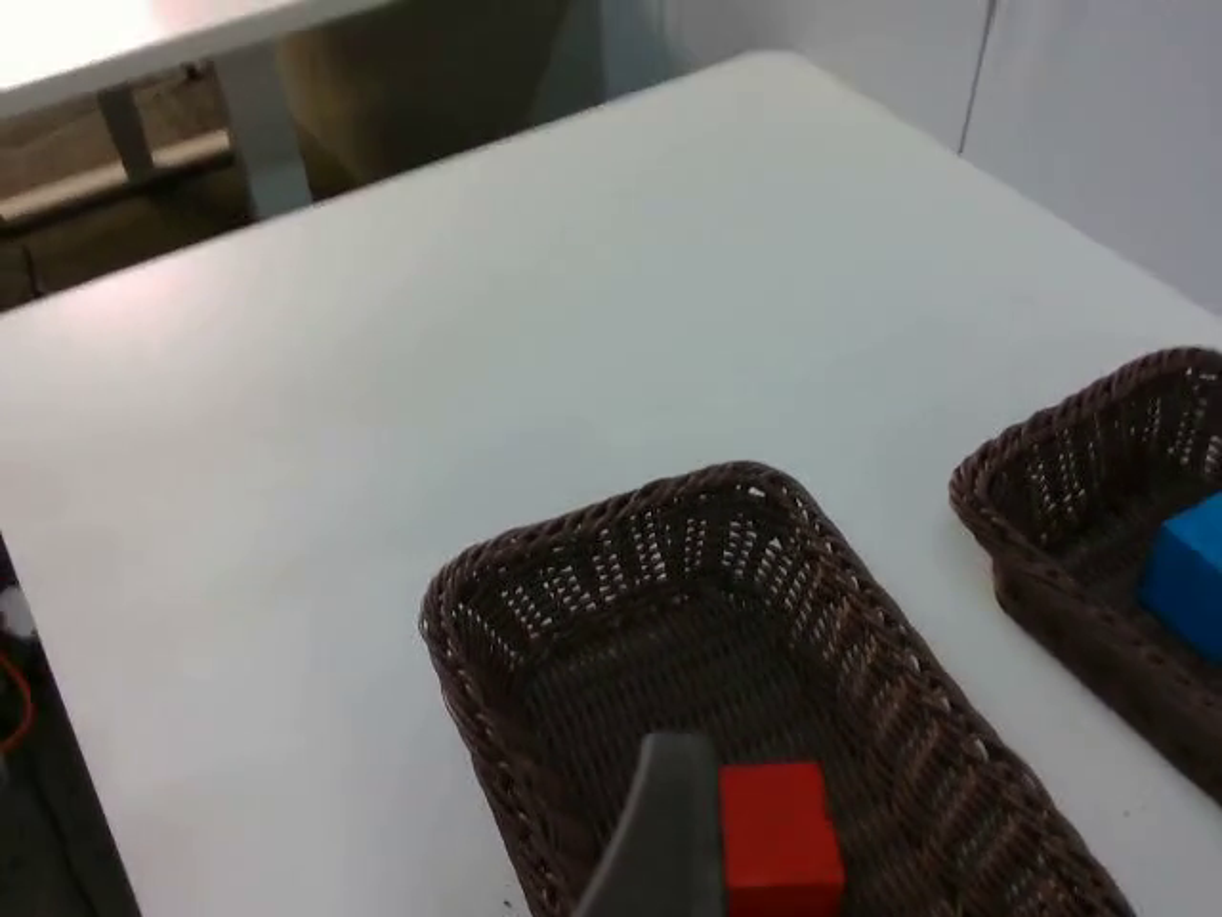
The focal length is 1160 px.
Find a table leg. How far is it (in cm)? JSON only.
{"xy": [270, 115], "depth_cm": 119.8}
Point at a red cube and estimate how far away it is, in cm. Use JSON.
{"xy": [781, 837], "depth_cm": 43.5}
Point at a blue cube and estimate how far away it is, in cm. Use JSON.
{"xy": [1188, 570], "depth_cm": 52.6}
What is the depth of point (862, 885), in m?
0.474
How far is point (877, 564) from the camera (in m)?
0.604
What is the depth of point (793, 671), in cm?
54.5
